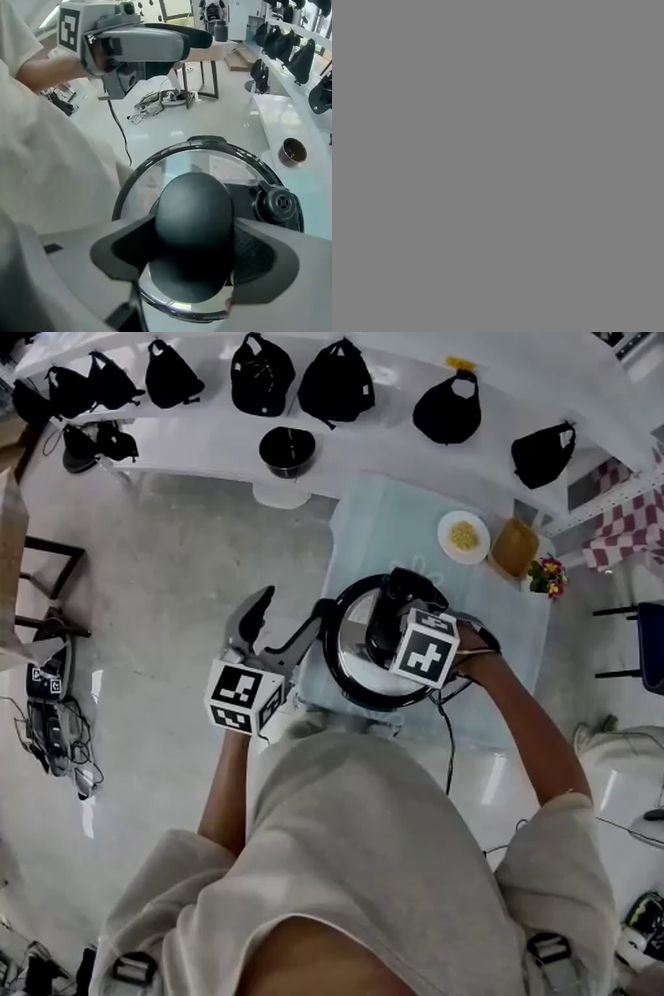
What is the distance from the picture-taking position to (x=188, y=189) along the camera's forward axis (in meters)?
0.100

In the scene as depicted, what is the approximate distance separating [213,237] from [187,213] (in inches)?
1.21

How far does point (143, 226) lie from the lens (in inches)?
3.67

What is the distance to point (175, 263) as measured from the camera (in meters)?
0.088

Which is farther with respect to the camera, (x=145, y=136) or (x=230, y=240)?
(x=145, y=136)

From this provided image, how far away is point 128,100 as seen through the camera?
2.009m

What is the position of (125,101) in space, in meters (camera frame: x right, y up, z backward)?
(-0.777, 1.158, -2.020)

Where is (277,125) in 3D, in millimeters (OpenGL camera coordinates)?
(1047, 401, -773)

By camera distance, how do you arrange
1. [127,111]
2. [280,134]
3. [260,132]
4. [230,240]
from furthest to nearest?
[127,111] → [260,132] → [280,134] → [230,240]

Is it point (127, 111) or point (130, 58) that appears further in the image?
point (127, 111)

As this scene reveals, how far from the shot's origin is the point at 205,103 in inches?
54.88

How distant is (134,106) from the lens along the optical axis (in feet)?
5.522

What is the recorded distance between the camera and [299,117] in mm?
700

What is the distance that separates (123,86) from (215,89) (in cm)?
155.5

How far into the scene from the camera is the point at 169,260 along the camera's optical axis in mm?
91

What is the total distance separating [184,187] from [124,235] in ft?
0.196

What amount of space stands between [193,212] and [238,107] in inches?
64.39

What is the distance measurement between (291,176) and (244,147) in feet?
1.735

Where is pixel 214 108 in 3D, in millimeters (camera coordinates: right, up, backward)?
(599, 744, -1318)

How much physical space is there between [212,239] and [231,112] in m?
1.548

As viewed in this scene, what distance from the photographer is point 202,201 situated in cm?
9.4

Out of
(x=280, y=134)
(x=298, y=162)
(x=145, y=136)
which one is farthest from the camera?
(x=145, y=136)

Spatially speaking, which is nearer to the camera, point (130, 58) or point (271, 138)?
point (130, 58)
